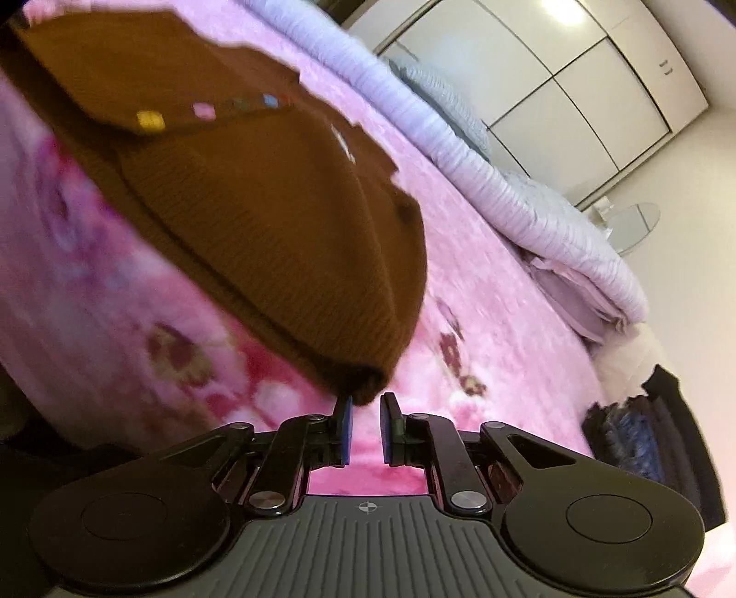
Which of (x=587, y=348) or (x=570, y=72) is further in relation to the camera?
(x=570, y=72)

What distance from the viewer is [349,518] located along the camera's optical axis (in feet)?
0.175

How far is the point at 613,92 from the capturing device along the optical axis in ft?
4.494

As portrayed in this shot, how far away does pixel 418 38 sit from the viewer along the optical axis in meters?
1.563

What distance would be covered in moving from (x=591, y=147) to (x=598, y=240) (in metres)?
1.314

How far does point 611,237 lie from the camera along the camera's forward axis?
1483 mm

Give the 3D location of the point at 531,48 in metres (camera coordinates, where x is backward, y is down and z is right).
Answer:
(-1.415, -1.622, 0.949)

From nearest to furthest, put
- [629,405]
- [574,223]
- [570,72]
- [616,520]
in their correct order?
1. [616,520]
2. [629,405]
3. [574,223]
4. [570,72]

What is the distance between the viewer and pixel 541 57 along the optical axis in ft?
4.682

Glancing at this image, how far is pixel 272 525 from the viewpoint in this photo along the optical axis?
0.165ft

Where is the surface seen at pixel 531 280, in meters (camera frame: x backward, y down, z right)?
(-0.934, -0.112, 0.466)

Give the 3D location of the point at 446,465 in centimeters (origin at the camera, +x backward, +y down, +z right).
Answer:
(-6.9, 3.2, 1.6)

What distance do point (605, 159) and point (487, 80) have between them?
88.8cm

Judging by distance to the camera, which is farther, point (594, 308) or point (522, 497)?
point (594, 308)

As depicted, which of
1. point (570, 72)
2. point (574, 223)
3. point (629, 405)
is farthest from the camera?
point (570, 72)

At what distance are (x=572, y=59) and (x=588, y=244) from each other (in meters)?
1.574

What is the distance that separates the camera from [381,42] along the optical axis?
1591 mm

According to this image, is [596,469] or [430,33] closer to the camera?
[596,469]

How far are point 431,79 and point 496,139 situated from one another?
1.209m

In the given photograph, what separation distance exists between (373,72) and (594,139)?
1655 millimetres

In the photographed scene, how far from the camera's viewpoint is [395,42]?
5.287ft

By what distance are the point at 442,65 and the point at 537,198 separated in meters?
1.322

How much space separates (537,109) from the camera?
5.335ft
